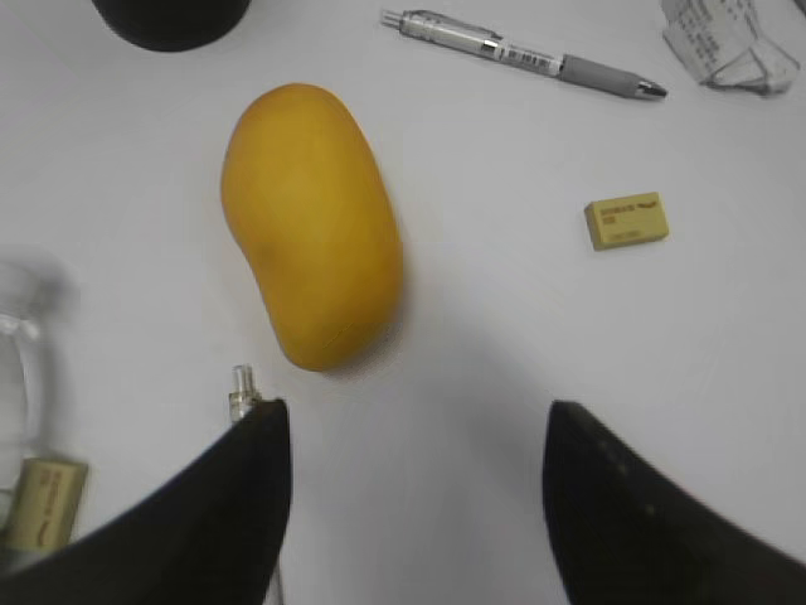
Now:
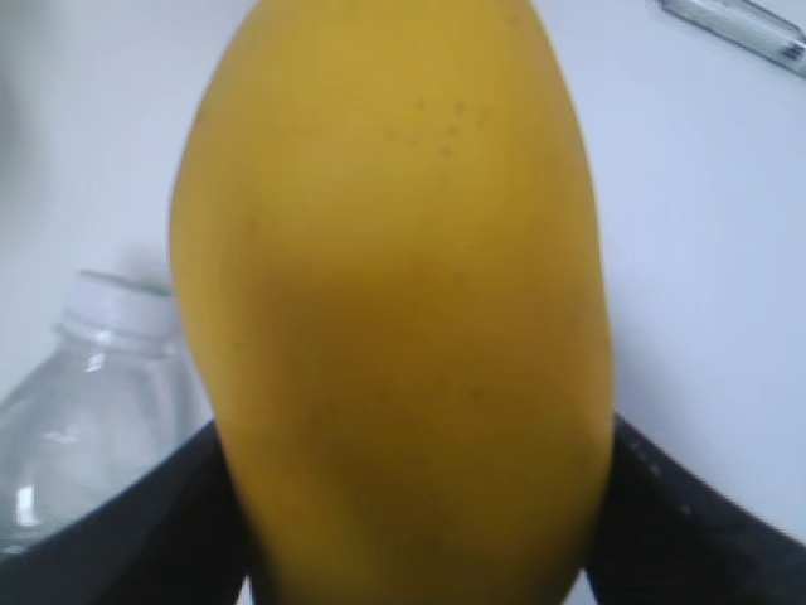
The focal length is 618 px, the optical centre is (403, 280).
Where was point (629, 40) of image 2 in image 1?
[376, 56]
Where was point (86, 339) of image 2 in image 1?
out of view
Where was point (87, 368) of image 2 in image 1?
out of view
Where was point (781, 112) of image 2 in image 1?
[494, 91]
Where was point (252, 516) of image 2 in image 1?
on the gripper
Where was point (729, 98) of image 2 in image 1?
[455, 86]
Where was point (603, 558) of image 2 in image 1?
on the gripper
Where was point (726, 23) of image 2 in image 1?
[438, 34]
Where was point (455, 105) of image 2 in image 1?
out of view
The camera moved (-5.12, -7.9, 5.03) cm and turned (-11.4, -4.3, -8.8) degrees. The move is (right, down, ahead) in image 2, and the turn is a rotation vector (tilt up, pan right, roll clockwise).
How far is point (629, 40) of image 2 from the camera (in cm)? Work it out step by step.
In image 1: (376, 56)
Lens distortion: small
With the camera's turn undone = (376, 56) rotated by (11.4, 4.3, 8.8) degrees = (470, -94)
Parallax in x = 470 − 629 = -159 px
Pixels from centre = 470 − 403 = 67 px
Depth = (focal length × move right − pixels from centre × move ahead) / parallax = (618 × (-5.12) − 67 × 5.03) / (-159) = (-3164.16 − 337.01) / (-159) = -3501.17 / (-159) = 22.0 cm
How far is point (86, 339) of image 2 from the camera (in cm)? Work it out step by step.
In image 1: out of view, so can't triangulate
Estimated depth ≈ 22.1 cm
